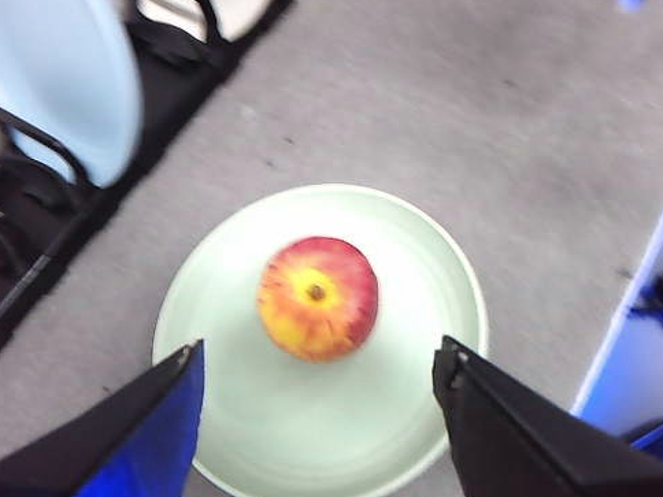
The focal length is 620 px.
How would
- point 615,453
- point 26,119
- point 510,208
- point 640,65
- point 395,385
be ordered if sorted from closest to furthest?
point 615,453, point 395,385, point 510,208, point 640,65, point 26,119

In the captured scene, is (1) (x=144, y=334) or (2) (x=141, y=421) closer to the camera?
(2) (x=141, y=421)

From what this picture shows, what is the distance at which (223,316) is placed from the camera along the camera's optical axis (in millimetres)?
412

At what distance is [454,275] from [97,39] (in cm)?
27.6

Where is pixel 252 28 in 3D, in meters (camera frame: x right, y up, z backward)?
(-0.066, 0.184, -0.515)

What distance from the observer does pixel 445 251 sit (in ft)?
1.29

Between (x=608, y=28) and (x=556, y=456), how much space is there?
45.7cm

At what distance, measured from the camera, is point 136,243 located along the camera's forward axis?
1.517 ft

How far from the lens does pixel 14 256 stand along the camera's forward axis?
444mm

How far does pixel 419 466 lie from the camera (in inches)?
13.41

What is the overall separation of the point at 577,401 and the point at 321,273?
0.16 m

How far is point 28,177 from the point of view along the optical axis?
479mm

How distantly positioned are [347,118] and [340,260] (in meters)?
0.17

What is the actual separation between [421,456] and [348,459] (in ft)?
0.14

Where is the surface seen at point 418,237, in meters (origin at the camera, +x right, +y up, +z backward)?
(0.056, 0.007, -0.400)

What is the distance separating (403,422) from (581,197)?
18.4 centimetres

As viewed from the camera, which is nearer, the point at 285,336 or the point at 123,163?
the point at 285,336

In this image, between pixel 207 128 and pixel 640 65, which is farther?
pixel 207 128

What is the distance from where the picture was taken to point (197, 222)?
1.509 feet

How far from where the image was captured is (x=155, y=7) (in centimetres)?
52.5

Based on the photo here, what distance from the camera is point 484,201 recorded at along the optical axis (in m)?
0.42

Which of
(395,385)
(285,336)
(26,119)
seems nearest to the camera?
(285,336)

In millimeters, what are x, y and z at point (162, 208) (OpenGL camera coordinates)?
(-129, 30, -472)
